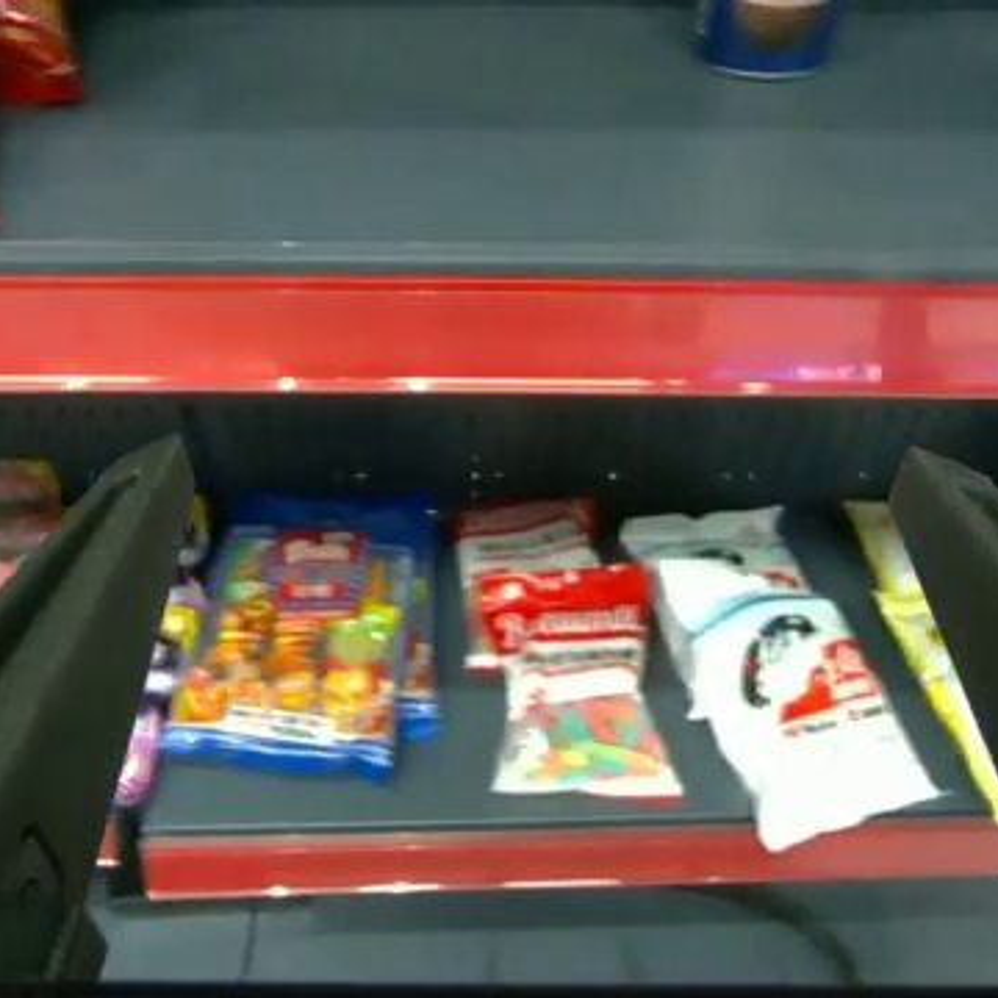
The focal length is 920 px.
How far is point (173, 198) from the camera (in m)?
0.31
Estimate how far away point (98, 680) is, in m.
0.10
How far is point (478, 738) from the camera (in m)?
0.55
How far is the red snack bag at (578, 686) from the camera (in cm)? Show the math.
Real size ≈ 14.4 cm
Opposite edges: (568, 568), (588, 792)
Size in pixels = √((588 − 568)² + (792 − 568)²) = 225 px
Distance from the camera = focal length × real size / size in pixels = 920 × 14.4 / 225 = 58.9 cm
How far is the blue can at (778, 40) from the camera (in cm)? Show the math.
Real size ≈ 5.4 cm
Opposite edges: (699, 40), (830, 40)
Size in pixels = 830 − 699 = 131 px
Distance from the camera = focal length × real size / size in pixels = 920 × 5.4 / 131 = 37.9 cm
